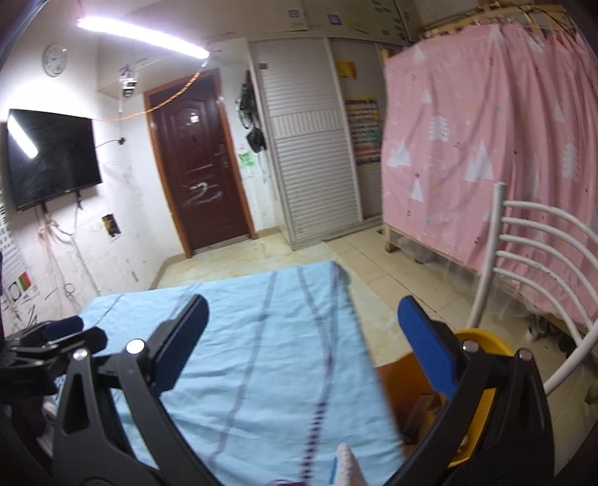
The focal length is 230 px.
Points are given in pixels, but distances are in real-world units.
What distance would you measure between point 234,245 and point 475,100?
2623 mm

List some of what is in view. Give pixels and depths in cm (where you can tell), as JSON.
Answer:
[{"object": "yellow bin", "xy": [490, 340]}, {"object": "television", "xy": [49, 157]}, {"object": "white metal chair", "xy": [496, 228], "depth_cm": 34.1}, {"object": "pink curtain", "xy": [486, 131], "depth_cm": 77.4}]

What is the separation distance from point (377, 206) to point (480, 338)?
2.203 m

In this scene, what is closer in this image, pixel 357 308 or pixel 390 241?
pixel 357 308

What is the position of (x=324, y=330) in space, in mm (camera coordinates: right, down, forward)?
(25, 106, 243)

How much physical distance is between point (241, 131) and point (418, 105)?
181.0cm

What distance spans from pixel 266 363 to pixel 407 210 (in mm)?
1459

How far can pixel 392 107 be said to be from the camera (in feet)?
4.489

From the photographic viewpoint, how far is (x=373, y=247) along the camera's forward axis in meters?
1.932

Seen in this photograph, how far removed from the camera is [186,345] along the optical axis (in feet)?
0.256

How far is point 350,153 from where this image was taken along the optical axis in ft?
6.691

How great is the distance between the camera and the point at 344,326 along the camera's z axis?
0.802ft

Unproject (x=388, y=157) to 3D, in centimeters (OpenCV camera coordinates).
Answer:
(61.2, -56.6, 150.8)

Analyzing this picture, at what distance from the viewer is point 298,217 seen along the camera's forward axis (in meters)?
2.110

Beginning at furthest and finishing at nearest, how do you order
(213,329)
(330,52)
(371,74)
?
(371,74)
(330,52)
(213,329)

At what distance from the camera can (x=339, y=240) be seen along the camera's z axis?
2.181 meters

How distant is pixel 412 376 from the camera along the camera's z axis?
0.305 metres

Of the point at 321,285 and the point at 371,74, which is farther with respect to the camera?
the point at 371,74
